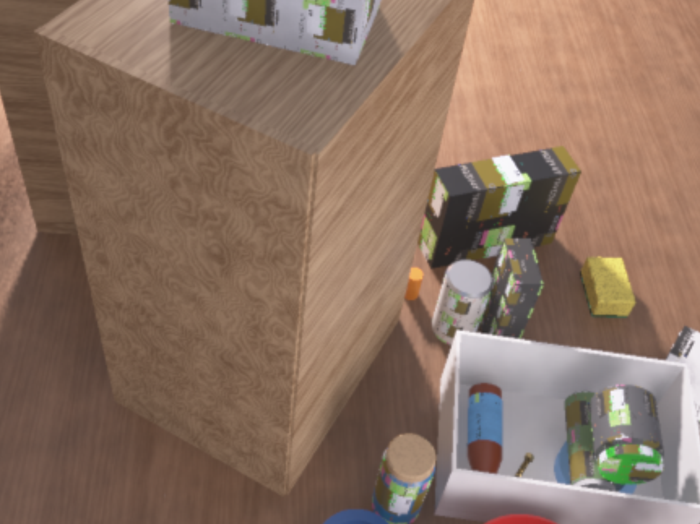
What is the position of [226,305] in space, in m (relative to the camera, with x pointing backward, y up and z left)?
(-0.837, -0.043, 0.120)

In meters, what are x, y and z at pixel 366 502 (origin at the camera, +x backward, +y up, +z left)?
(-1.086, -0.302, -0.020)

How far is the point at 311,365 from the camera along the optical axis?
0.90 meters

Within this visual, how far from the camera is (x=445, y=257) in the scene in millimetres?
1328

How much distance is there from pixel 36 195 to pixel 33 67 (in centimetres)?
23.7

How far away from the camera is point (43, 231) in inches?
51.51

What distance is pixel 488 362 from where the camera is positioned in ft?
3.81

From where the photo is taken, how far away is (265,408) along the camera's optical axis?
3.091ft

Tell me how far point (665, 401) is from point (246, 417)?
1.875 ft

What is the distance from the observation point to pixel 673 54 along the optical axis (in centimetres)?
177.2

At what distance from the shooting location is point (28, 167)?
3.957ft

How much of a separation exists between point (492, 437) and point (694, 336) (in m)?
0.39

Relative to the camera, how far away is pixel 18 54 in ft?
3.47

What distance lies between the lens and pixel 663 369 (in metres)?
1.13

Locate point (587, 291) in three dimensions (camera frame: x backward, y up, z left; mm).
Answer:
(-1328, -45, -364)
